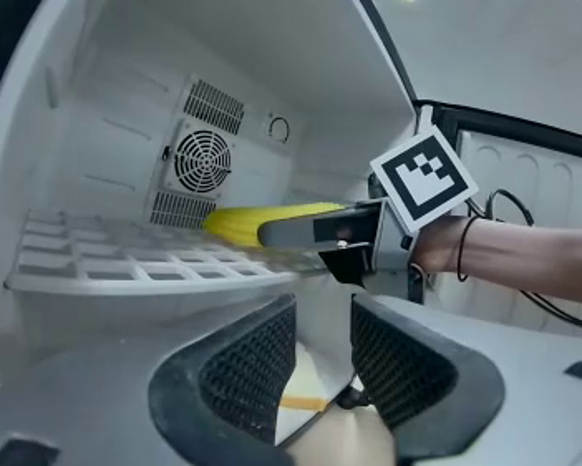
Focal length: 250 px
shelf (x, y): (118, 256)
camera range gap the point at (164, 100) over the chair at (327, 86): not in the image
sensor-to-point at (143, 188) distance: 26.6 cm
